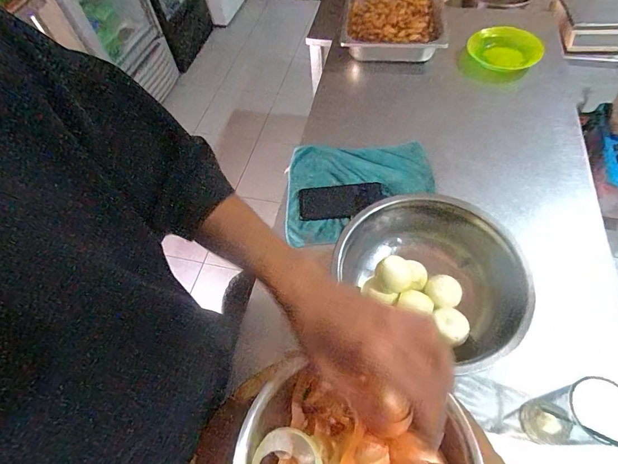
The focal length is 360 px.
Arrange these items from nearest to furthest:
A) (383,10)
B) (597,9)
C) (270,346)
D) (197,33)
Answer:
1. (270,346)
2. (383,10)
3. (597,9)
4. (197,33)

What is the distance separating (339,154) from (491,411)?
0.540 meters

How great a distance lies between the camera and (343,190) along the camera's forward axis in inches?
29.02

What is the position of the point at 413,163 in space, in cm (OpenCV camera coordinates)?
(22.1, -14.5, 76.4)

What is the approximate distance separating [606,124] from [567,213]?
95.3cm

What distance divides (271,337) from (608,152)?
1.468 metres

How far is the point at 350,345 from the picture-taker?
0.956 feet

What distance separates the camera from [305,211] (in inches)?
28.09

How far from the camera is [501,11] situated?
104.4cm

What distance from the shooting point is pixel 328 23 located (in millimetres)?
1107

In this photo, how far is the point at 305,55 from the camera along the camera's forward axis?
2.418m

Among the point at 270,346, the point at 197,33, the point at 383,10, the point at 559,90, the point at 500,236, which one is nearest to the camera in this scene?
the point at 270,346

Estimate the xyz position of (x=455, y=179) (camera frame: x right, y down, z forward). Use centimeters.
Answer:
(30.9, -11.0, 75.6)

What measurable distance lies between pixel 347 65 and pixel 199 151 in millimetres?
704

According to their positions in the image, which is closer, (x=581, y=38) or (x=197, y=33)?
(x=581, y=38)

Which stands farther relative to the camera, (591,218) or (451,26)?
(451,26)

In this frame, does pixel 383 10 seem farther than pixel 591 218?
Yes

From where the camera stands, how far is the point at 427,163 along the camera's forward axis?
2.506 feet

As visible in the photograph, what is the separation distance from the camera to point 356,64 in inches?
37.19

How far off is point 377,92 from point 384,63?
0.081m

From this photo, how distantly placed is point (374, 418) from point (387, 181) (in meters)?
0.503

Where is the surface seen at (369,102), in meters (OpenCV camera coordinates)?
(0.159, -0.340, 0.941)

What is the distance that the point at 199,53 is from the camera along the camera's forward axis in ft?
8.284
